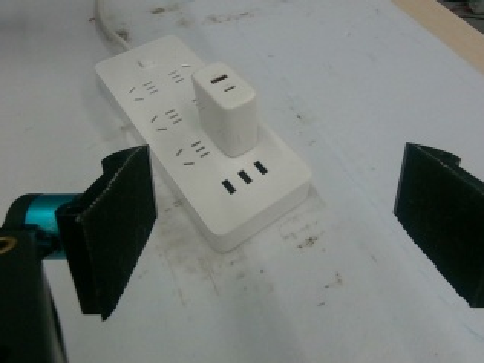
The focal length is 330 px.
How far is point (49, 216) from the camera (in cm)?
8.0
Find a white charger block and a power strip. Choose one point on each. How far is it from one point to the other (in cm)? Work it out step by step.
White charger block: at (225, 95), depth ≈ 21.3 cm
Power strip: at (239, 190), depth ≈ 23.1 cm
Difference across the image ≈ 6.2 cm
Depth difference = 23.1 - 21.3 = 1.8 cm
Total distance = √(difference across the image² + depth difference²) = √(6.2² + 1.8²) = 6.5 cm
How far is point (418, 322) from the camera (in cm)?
21.2
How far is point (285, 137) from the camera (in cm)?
29.7
